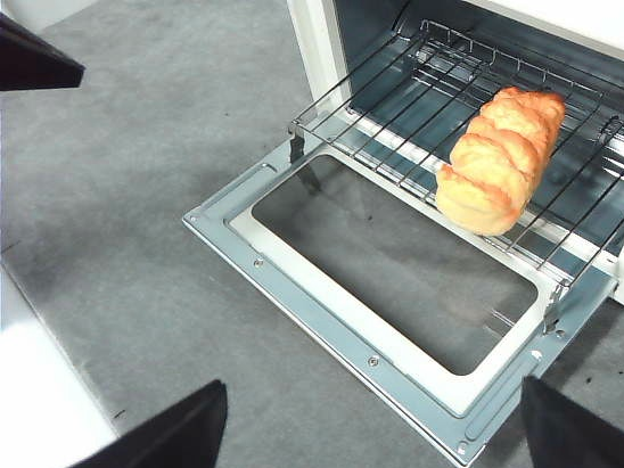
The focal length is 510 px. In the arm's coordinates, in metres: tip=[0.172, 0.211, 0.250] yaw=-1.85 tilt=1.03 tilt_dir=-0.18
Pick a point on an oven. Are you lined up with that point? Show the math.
Oven: pixel (436, 312)
Where the gripper would land if it went straight down: below the picture
Offset right in the picture: about 0.014 m
Offset up in the picture: about 0.163 m
Picture right, in the arm's axes = (cos(yaw), sin(yaw)) = (cos(-1.85), sin(-1.85)) = (-0.276, -0.961)
Picture up, in the arm's axes = (-sin(yaw), cos(yaw)) = (0.961, -0.276)
Move = offset right * picture right + offset up * picture up = 0.014 * (-0.276, -0.961) + 0.163 * (0.961, -0.276) = (0.153, -0.058) m
Goal = tip + move = (0.172, 0.211) + (0.153, -0.058) = (0.325, 0.153) m
Length of the move = sqrt(0.153^2 + (-0.058)^2) = 0.164 m
Lined up (within 0.02 m)? 0.164 >= 0.02, so no
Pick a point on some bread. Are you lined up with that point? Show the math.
Bread: pixel (492, 177)
Where the gripper would land if it went straight down: below the picture
Offset right in the picture: about 0.054 m
Offset up in the picture: about 0.178 m
Picture right, in the arm's axes = (cos(yaw), sin(yaw)) = (cos(-1.85), sin(-1.85)) = (-0.276, -0.961)
Picture up, in the arm's axes = (-sin(yaw), cos(yaw)) = (0.961, -0.276)
Move = offset right * picture right + offset up * picture up = 0.054 * (-0.276, -0.961) + 0.178 * (0.961, -0.276) = (0.156, -0.101) m
Goal = tip + move = (0.172, 0.211) + (0.156, -0.101) = (0.328, 0.110) m
Length of the move = sqrt(0.156^2 + (-0.101)^2) = 0.186 m
Lined up (within 0.02 m)? 0.186 >= 0.02, so no
